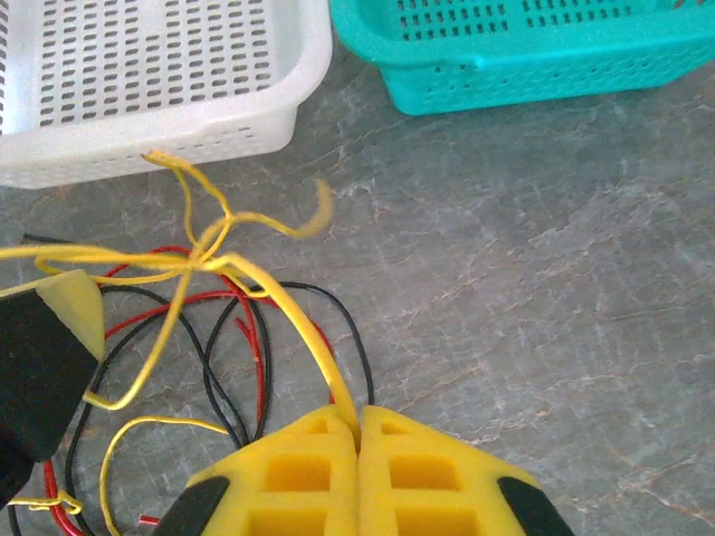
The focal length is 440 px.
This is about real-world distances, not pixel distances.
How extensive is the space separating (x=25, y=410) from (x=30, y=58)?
300 millimetres

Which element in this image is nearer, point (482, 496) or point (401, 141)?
point (482, 496)

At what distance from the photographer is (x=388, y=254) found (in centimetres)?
28.3

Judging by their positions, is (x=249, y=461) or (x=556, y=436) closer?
(x=249, y=461)

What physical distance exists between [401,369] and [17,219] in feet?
0.93

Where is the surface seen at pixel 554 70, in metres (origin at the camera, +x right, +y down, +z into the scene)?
(0.109, -0.110, 0.246)

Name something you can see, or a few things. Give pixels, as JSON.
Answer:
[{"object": "yellow cable", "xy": [285, 307]}]

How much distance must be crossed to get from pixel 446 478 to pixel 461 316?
0.678 ft

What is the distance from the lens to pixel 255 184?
0.980 feet

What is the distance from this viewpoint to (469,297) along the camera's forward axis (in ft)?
0.90

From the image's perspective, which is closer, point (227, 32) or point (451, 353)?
point (451, 353)

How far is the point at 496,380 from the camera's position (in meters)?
0.26

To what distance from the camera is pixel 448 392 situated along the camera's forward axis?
262mm

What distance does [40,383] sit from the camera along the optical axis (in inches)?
5.73

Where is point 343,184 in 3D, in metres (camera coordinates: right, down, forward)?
(-0.012, -0.054, 0.296)

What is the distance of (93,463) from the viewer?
0.26 metres

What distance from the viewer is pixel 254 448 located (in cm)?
7.3

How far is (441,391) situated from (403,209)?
4.64 inches
